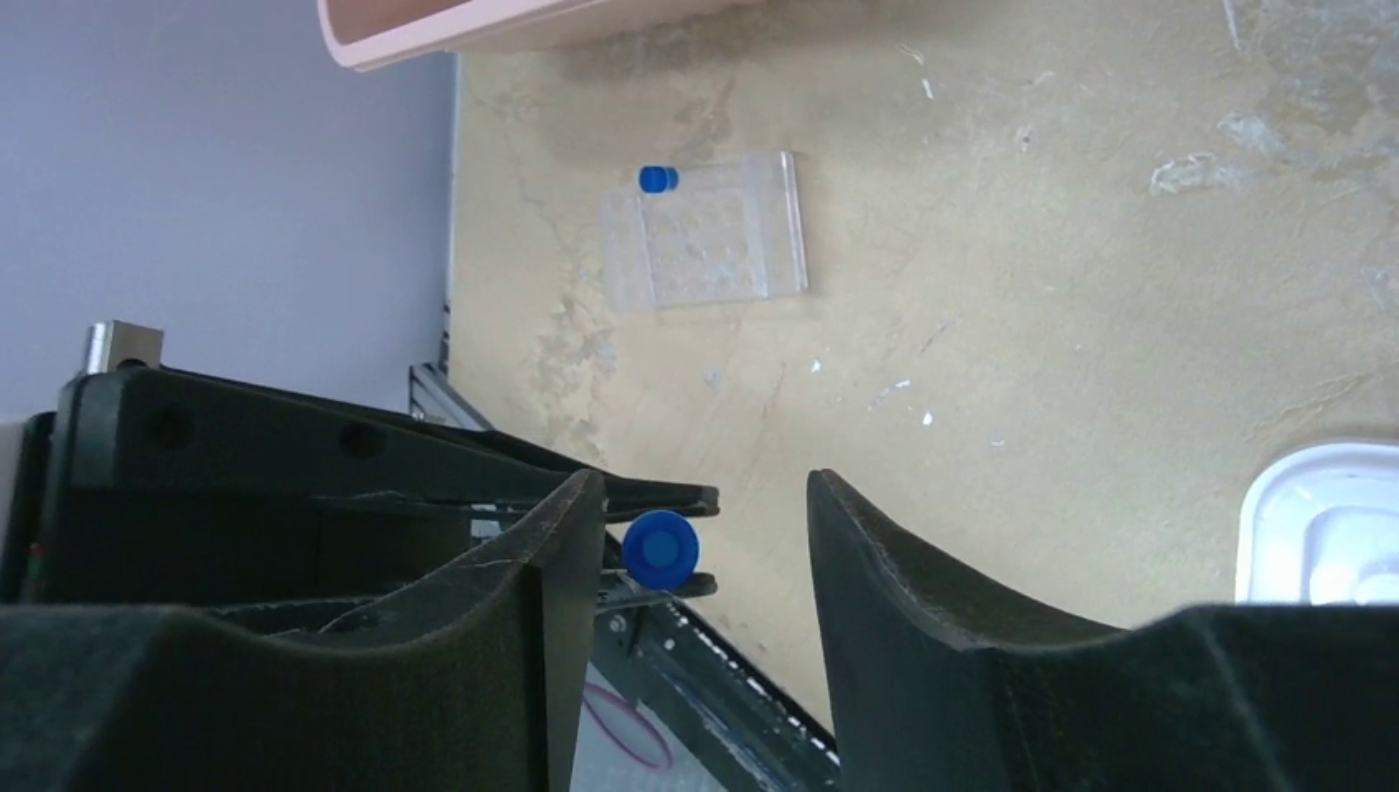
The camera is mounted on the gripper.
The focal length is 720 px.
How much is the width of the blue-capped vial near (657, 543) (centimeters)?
1.7 cm.
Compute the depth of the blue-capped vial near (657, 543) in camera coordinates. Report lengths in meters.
0.160 m.
